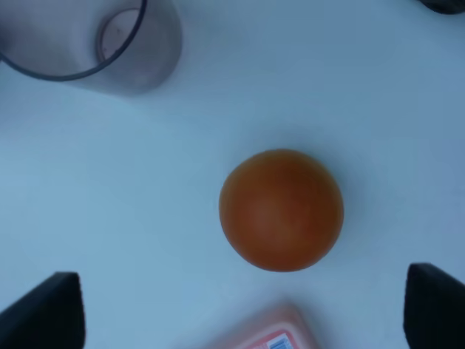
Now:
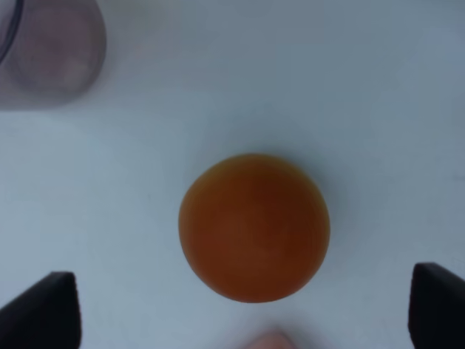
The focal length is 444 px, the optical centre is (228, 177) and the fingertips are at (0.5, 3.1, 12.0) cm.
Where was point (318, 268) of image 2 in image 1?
[330, 248]
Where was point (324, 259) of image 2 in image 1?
[333, 242]
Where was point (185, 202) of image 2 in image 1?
[226, 184]
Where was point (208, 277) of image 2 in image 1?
[240, 246]
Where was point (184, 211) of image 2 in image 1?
[225, 191]
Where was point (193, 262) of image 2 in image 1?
[229, 233]
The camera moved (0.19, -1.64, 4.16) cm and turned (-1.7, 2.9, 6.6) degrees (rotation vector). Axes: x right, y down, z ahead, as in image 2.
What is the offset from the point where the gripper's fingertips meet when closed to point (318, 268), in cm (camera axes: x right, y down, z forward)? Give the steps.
Same point in image 1: (330, 248)
Lens distortion: small
Without the rotation = (330, 248) rotated by (1.7, -2.9, -6.6) degrees = (313, 223)
Shift in y = 223 − 268 = -45 px
Pixels from centre = 223 − 177 = 46 px
Depth = (focal length × move down − pixels from centre × move ahead) ÷ shift = (444 × (-1.64) − 46 × 4.16) ÷ (-45) = (-728.16 − 191.36) ÷ (-45) = -919.52 ÷ (-45) = 20.4 cm
Right of the camera = (x − centre x) × depth ÷ focal length = (318 − 228) × 20.4 ÷ 444 = 4.1 cm
Down from the camera = (y − centre y) × depth ÷ focal length = (268 − 177) × 20.4 ÷ 444 = 4.2 cm
Offset = (right, down, depth) − fingertips = (4.1, 4.2, 20.4) − (0.5, 3.1, 12.0) = (3.6, 1.1, 8.4) cm
Would closing now pinch that exact spot? no
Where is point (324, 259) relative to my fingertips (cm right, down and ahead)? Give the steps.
Same point in image 1: (333, 242)
Lens distortion: small
Without the rotation = (333, 242) rotated by (1.7, -2.9, -6.6) degrees = (315, 217)
Shift in y = 217 − 259 = -42 px
Pixels from centre = 217 − 177 = 40 px
Depth = (focal length × move down − pixels from centre × move ahead) ÷ shift = (444 × (-1.64) − 40 × 4.16) ÷ (-42) = (-728.16 − 166.4) ÷ (-42) = -894.56 ÷ (-42) = 21.3 cm
Right of the camera = (x − centre x) × depth ÷ focal length = (324 − 228) × 21.3 ÷ 444 = 4.6 cm
Down from the camera = (y − centre y) × depth ÷ focal length = (259 − 177) × 21.3 ÷ 444 = 3.9 cm
Offset = (right, down, depth) − fingertips = (4.6, 3.9, 21.3) − (0.5, 3.1, 12.0) = (4.1, 0.8, 9.3) cm
Would closing now pinch that exact spot? no
